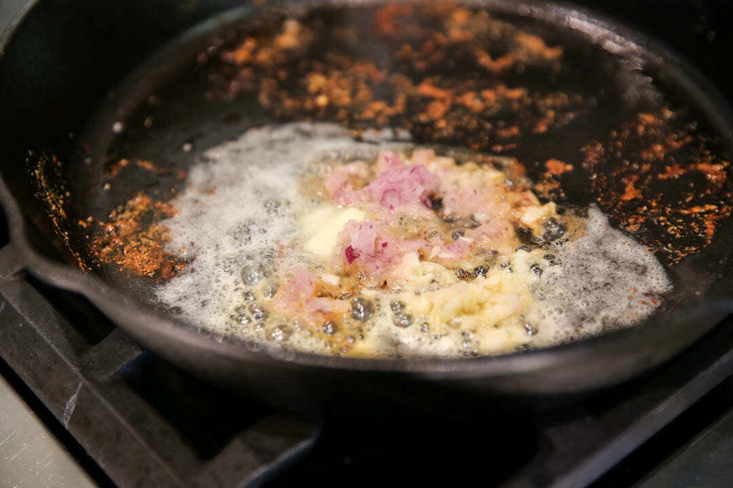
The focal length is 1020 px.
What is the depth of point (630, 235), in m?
0.325
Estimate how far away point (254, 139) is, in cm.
36.8
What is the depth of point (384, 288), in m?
0.307
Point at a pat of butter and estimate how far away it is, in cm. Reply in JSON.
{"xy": [326, 228], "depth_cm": 32.5}
